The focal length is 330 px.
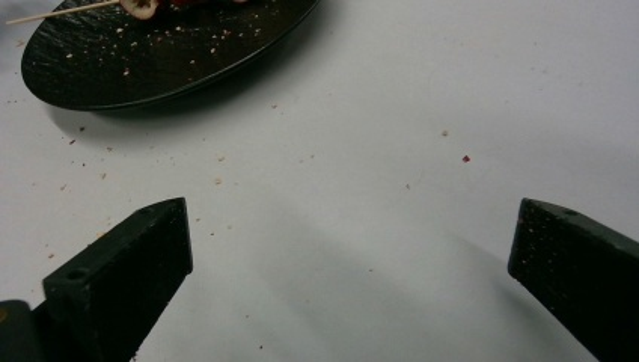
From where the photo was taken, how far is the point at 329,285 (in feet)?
0.372

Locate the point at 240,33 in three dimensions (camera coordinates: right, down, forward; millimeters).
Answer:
(-47, -89, 197)

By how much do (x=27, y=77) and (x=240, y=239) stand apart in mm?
176

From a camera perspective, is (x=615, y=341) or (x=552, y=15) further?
(x=552, y=15)

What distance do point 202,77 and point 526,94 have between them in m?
0.149

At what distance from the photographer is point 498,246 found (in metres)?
0.110

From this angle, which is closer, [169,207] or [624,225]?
[169,207]

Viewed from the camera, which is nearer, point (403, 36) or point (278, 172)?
point (278, 172)

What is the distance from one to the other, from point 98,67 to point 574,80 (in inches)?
10.26

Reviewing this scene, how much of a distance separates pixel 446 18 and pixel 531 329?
164 mm

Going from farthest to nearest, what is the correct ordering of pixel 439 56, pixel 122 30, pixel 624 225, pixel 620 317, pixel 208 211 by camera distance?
pixel 122 30 → pixel 439 56 → pixel 208 211 → pixel 624 225 → pixel 620 317

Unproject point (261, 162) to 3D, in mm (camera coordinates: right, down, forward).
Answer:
(-26, -9, 151)

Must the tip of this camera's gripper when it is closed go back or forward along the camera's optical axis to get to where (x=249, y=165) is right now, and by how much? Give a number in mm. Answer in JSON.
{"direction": "forward", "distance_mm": 39}

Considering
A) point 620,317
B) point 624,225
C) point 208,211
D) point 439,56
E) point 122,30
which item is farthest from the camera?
point 122,30

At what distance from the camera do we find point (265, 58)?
0.197m

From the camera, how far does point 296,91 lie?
0.174 m

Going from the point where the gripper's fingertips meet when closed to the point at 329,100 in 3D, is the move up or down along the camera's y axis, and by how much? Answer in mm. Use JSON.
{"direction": "up", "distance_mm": 49}

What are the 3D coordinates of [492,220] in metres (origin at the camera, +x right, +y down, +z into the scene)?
(0.062, 0.014, 0.115)

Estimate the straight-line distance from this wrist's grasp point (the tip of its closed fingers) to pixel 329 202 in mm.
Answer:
20

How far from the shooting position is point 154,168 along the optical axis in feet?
0.532

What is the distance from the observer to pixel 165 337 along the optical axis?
0.114m

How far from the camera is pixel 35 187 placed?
6.72 inches

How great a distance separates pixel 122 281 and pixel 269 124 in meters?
0.114

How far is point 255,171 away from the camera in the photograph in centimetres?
14.9

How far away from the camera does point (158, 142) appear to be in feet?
0.565

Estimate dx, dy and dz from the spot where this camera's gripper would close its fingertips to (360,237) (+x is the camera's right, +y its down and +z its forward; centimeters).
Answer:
(0.7, 1.2, 0.9)
